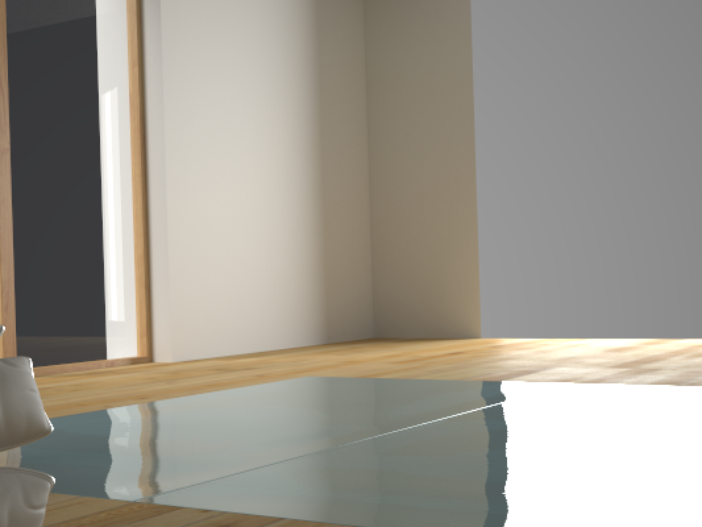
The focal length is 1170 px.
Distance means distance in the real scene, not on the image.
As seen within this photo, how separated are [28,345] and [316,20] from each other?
2.98 meters

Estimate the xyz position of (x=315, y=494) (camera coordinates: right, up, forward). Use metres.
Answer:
(-0.07, -0.43, 2.16)

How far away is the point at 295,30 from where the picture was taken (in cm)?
689

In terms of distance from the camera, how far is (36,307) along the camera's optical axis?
5160mm

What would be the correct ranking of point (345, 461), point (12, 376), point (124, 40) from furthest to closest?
1. point (124, 40)
2. point (345, 461)
3. point (12, 376)

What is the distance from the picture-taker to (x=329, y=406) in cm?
364

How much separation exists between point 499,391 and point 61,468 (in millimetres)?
1850

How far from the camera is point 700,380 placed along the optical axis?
4.25 meters

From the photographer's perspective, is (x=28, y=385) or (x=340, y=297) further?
(x=340, y=297)

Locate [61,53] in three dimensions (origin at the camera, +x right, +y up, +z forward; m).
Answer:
(-1.35, 0.98, 5.36)

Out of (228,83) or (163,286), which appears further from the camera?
(228,83)

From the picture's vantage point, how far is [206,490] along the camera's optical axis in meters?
2.22

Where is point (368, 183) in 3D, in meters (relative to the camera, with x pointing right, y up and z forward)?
(0.11, 0.51, 7.60)

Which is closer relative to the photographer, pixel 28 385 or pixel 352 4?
pixel 28 385

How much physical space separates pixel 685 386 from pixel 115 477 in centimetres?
229

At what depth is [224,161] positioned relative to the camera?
245 inches

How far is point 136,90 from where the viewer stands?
5.82 meters

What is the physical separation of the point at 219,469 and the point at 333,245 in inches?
187

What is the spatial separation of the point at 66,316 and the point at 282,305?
1630 mm

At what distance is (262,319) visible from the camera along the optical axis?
649 cm

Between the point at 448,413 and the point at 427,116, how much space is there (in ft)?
13.8

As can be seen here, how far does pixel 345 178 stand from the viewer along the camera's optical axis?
7348mm

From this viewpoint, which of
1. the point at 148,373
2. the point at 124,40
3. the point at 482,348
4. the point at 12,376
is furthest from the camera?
the point at 482,348
